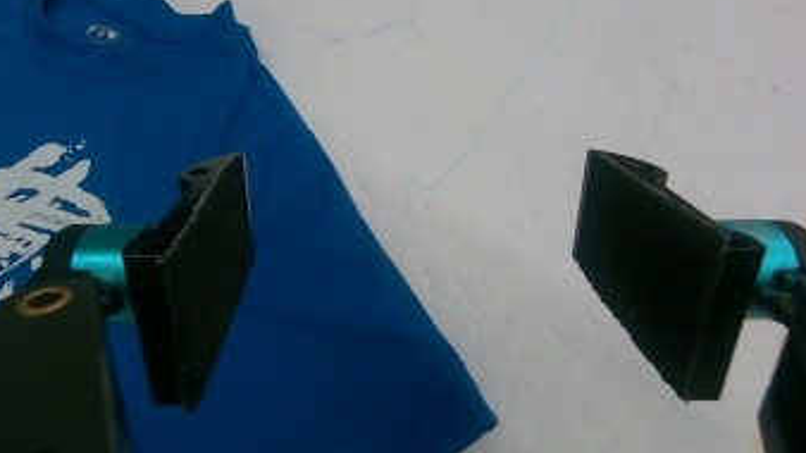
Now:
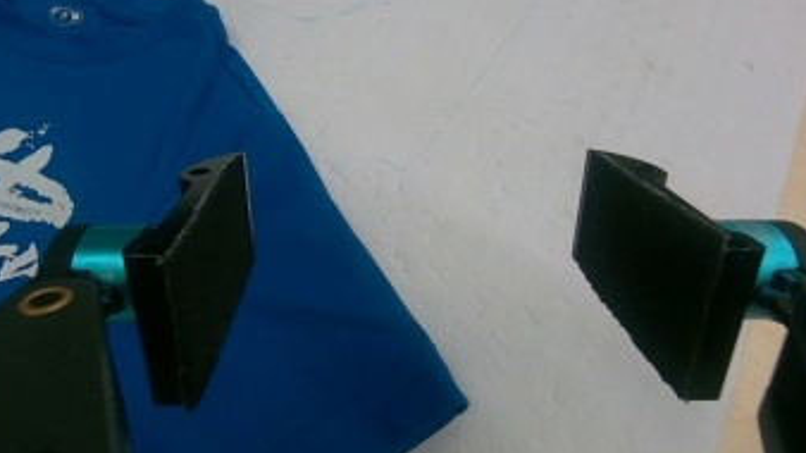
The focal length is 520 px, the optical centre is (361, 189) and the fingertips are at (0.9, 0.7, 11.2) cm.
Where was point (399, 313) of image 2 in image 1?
[428, 330]
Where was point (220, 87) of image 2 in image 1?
[251, 105]
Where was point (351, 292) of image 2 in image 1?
[381, 308]
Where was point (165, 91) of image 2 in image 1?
[199, 109]
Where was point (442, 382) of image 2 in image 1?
[471, 400]
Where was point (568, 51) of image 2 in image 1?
[592, 72]
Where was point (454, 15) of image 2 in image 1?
[478, 35]
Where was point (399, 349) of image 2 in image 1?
[428, 366]
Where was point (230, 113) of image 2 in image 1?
[261, 130]
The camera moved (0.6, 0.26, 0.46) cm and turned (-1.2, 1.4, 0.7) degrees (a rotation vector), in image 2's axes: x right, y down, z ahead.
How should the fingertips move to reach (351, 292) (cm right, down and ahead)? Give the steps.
In image 1: (381, 308)
Lens distortion: small
Corrected for the turn = (381, 308) rotated by (1.2, -1.4, -0.7) degrees = (370, 296)
Shift in x = 370 - 351 = 19 px
Pixels from centre = 370 - 361 = 9 px
Depth = (focal length * move right - pixels from centre * move ahead) / shift = (520 * 0.6 - 9 * 0.46) / 19 = (312 - 4.14) / 19 = 307.86 / 19 = 16.2 cm
Right of the camera = (x - centre x) * depth / focal length = (351 - 361) * 16.2 / 520 = -0.3 cm
Down from the camera = (y - centre y) * depth / focal length = (292 - 189) * 16.2 / 520 = 3.2 cm
From the fingertips = (right, down, depth) - fingertips = (-0.3, 3.2, 16.2) - (0.9, 0.7, 11.2) = (-1.2, 2.5, 5.0) cm
If I closed now, would that point be between the fingertips? no
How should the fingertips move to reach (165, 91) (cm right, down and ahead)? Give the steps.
In image 1: (199, 109)
Lens distortion: small
Corrected for the turn = (199, 109) rotated by (1.2, -1.4, -0.7) degrees = (183, 99)
Shift in x = 183 - 165 = 18 px
Pixels from centre = 183 - 361 = -178 px
Depth = (focal length * move right - pixels from centre * move ahead) / shift = (520 * 0.6 - (-178) * 0.46) / 18 = (312 - (-81.88)) / 18 = 393.88 / 18 = 21.9 cm
Right of the camera = (x - centre x) * depth / focal length = (165 - 361) * 21.9 / 520 = -8.3 cm
Down from the camera = (y - centre y) * depth / focal length = (91 - 189) * 21.9 / 520 = -4.1 cm
From the fingertips = (right, down, depth) - fingertips = (-8.3, -4.1, 21.9) - (0.9, 0.7, 11.2) = (-9.2, -4.8, 10.7) cm
If I closed now, would that point be between the fingertips? no
